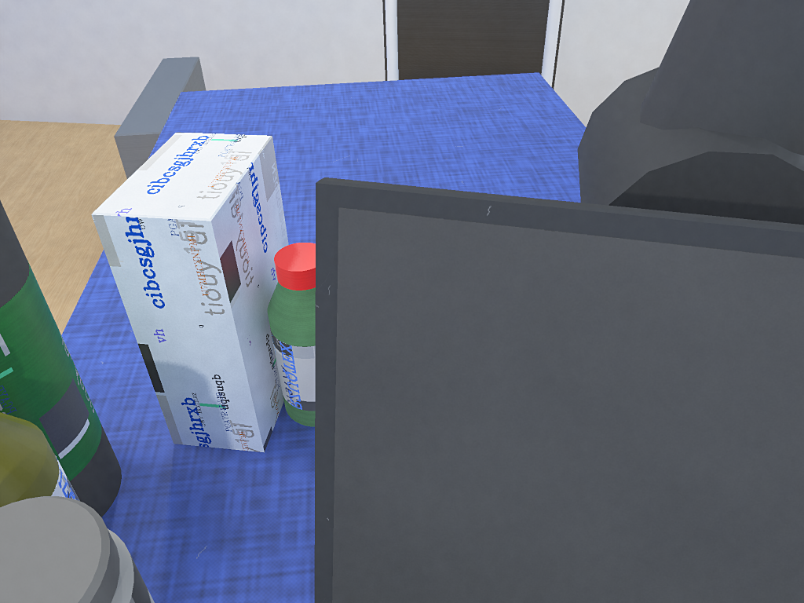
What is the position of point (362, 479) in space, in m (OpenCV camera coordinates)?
(-0.017, 0.075, 0.269)

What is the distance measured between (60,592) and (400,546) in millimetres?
134

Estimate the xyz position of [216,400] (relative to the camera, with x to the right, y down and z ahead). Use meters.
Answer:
(-0.109, 0.058, 0.374)

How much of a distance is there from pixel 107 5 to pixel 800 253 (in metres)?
3.038

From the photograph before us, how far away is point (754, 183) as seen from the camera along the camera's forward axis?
24.6 centimetres

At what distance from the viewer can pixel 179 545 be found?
350mm

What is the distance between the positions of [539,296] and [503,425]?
5.4cm

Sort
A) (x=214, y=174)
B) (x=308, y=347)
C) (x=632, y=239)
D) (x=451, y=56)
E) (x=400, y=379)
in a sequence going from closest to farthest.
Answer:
1. (x=632, y=239)
2. (x=400, y=379)
3. (x=214, y=174)
4. (x=308, y=347)
5. (x=451, y=56)

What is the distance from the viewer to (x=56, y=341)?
0.316m

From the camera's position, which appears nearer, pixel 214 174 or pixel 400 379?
pixel 400 379

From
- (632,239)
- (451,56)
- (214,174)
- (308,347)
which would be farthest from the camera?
(451,56)

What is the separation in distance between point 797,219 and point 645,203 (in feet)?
0.189

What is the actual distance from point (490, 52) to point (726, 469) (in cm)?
147.0

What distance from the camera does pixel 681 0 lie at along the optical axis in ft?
7.612

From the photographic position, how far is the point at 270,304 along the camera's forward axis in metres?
0.378

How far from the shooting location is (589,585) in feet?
0.851

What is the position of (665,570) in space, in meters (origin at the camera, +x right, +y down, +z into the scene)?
(0.103, 0.105, 0.248)

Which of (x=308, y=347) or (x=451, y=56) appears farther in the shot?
(x=451, y=56)

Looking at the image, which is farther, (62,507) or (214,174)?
(214,174)

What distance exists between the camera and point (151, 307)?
0.336 metres

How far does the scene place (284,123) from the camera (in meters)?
0.826

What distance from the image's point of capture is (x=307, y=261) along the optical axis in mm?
359

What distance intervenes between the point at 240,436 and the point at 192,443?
0.115 ft
